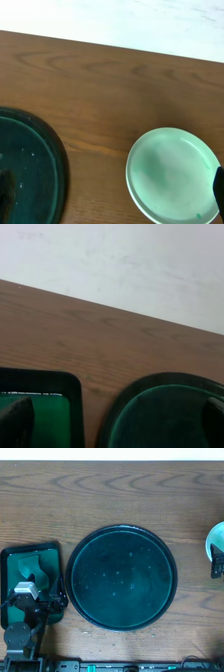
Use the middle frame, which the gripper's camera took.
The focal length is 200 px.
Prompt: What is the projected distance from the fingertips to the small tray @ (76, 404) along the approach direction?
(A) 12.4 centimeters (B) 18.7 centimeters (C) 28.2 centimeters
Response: (A) 12.4 centimeters

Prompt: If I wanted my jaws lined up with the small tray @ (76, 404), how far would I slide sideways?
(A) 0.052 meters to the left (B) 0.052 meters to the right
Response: (A) 0.052 meters to the left

